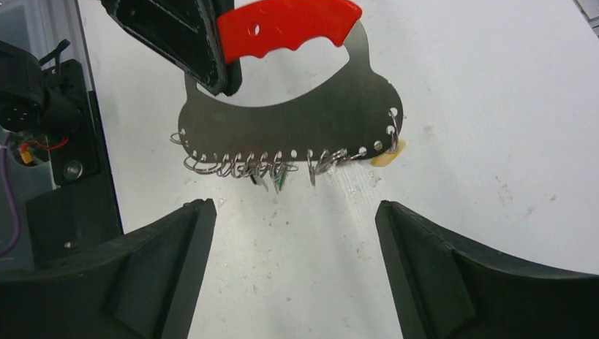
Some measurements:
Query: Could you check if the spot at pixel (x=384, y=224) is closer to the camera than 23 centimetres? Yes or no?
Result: Yes
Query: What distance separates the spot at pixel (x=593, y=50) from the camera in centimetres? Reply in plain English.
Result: The spot at pixel (x=593, y=50) sits about 41.4 centimetres away.
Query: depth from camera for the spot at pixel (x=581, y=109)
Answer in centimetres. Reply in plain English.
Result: It's 40.0 centimetres away.
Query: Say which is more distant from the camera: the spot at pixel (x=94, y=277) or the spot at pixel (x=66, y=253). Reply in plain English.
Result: The spot at pixel (x=66, y=253) is deeper.
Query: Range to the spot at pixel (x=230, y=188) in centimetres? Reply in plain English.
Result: Roughly 43.6 centimetres from the viewpoint.
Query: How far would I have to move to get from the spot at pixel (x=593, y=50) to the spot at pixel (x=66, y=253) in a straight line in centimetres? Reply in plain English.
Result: About 76.9 centimetres apart.
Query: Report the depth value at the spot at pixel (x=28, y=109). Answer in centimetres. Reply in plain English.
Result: Depth: 39.2 centimetres.
